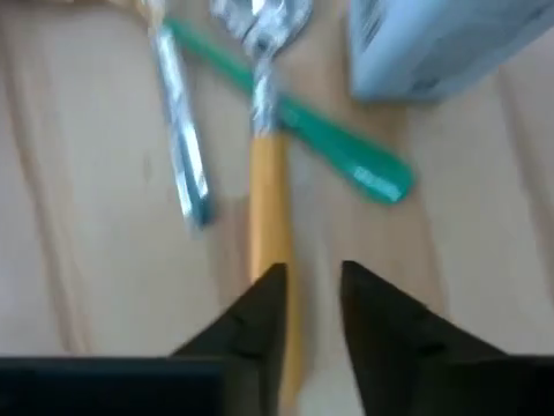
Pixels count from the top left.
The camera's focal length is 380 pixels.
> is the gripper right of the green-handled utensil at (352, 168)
No.
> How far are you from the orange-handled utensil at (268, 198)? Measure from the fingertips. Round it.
About 0.04 m.
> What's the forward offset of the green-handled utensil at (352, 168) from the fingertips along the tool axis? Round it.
About 0.04 m.
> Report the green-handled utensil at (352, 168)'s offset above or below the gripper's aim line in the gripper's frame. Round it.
0.02 m up.
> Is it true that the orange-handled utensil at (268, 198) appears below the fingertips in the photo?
No.
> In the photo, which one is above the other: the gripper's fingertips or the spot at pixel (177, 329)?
The gripper's fingertips.
